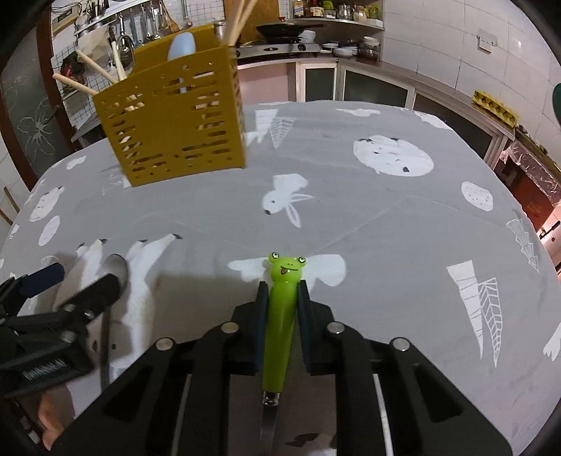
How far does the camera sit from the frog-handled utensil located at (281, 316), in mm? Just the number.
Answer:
102
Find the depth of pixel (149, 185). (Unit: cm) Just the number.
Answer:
21.9
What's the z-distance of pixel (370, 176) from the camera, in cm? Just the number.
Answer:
20.6
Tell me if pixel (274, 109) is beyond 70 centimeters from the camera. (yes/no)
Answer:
no
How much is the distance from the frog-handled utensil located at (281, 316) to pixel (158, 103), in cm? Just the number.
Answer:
20.9
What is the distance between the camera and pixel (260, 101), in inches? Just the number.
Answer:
42.2
